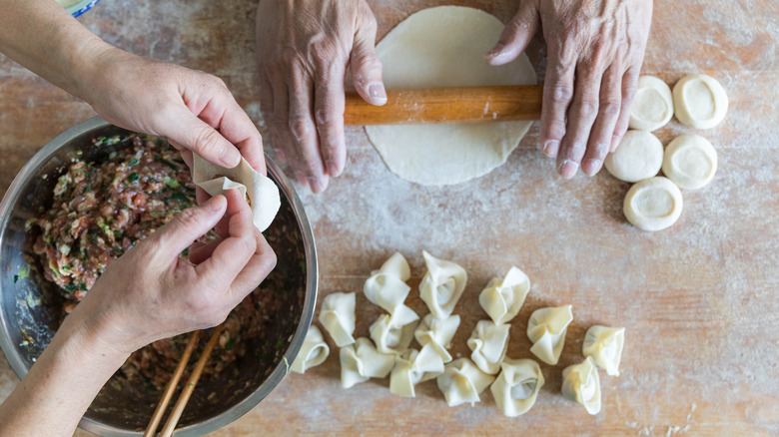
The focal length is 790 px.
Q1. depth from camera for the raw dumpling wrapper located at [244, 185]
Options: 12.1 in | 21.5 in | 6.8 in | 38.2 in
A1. 21.5 in

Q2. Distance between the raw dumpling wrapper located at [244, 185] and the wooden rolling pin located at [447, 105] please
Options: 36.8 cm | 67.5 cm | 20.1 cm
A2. 20.1 cm

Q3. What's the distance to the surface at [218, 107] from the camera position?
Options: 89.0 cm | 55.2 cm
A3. 55.2 cm

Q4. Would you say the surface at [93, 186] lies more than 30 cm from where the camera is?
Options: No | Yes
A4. Yes

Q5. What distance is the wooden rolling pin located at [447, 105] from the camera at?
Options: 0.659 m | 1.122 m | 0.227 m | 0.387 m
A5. 0.659 m

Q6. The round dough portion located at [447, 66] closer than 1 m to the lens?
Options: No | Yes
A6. Yes

